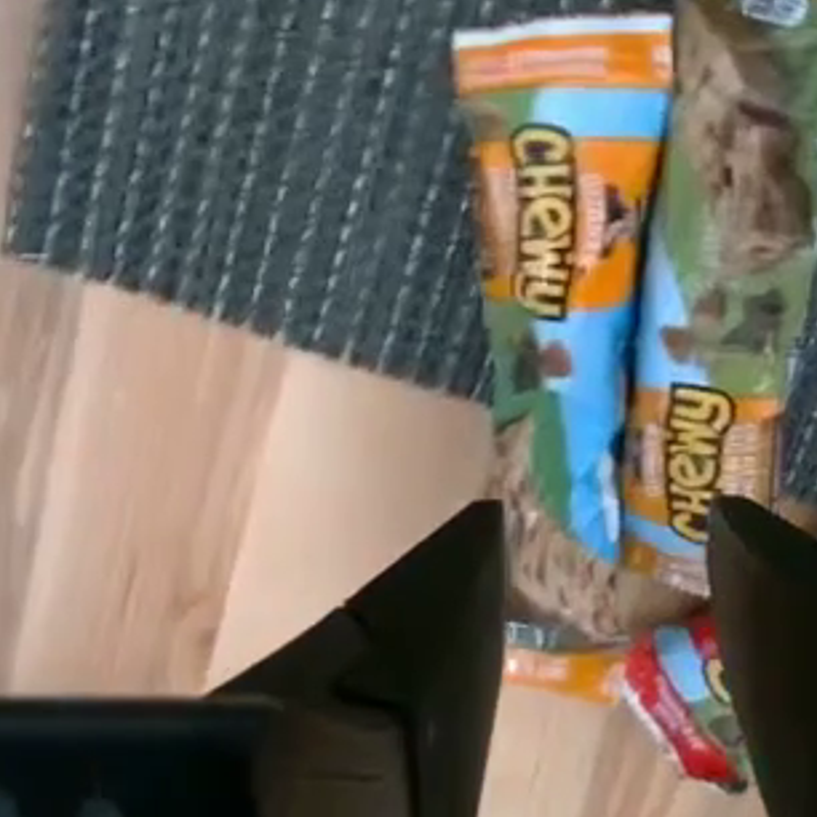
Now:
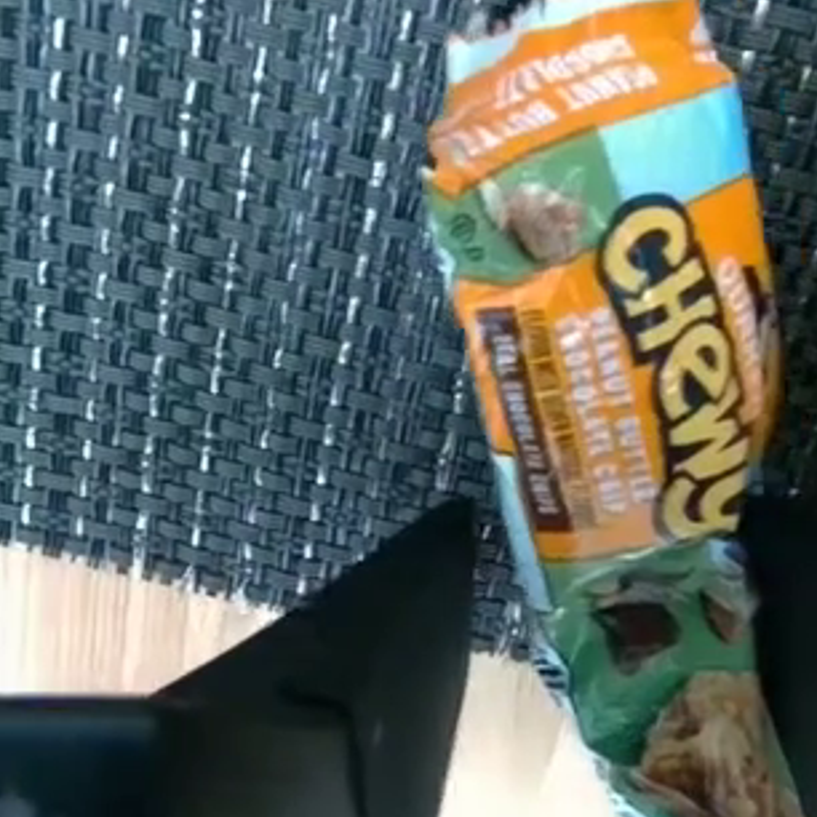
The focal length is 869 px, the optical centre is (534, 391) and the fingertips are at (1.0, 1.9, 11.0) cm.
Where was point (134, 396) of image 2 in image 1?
[230, 200]
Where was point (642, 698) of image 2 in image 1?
[517, 408]
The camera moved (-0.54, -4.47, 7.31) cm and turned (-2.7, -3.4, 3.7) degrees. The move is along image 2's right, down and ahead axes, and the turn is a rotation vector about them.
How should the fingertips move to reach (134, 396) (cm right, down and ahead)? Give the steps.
In image 1: (230, 200)
Lens distortion: small
With the camera's turn undone = (230, 200) rotated by (2.7, 3.4, -3.7) degrees = (271, 179)
Parallax in y = 179 - 396 = -217 px
Pixels from centre = 179 - 391 = -212 px
Depth = (focal length * move down - pixels from centre * move ahead) / parallax = (869 * (-4.47) - (-212) * 7.31) / (-217) = (-3884.43 - (-1549.72)) / (-217) = -2334.71 / (-217) = 10.8 cm
Right of the camera = (x - centre x) * depth / focal length = (134 - 534) * 10.8 / 869 = -5.0 cm
Down from the camera = (y - centre y) * depth / focal length = (396 - 391) * 10.8 / 869 = 0.1 cm
From the fingertips = (right, down, depth) - fingertips = (-5.0, 0.1, 10.8) - (1.0, 1.9, 11.0) = (-6.0, -1.8, -0.2) cm
If I closed now, would that point be between the fingertips? no
